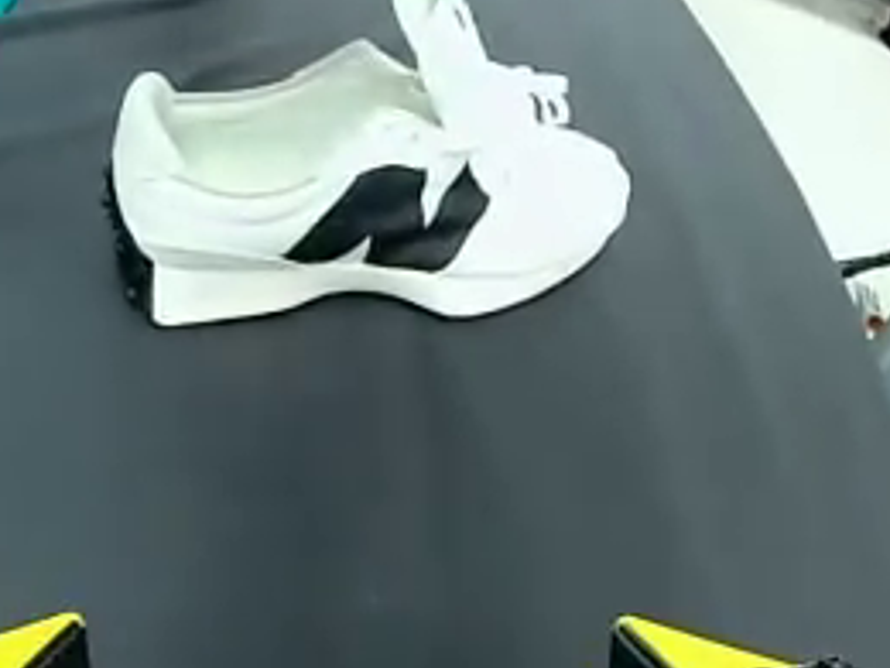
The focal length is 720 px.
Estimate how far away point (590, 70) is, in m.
0.544
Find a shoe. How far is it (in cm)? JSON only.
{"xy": [422, 186], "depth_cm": 33.3}
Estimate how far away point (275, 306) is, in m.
0.365
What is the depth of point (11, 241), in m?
0.377
